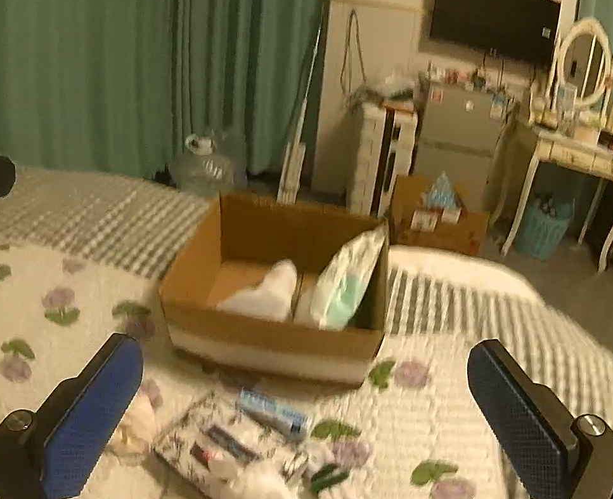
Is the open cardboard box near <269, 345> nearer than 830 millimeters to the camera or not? yes
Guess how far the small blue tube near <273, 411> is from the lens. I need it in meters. 0.330
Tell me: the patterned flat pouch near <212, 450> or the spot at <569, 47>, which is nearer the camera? patterned flat pouch near <212, 450>
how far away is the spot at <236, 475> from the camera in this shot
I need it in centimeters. 26.1
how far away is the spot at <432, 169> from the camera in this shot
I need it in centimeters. 176.7
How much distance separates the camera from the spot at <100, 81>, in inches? 55.8
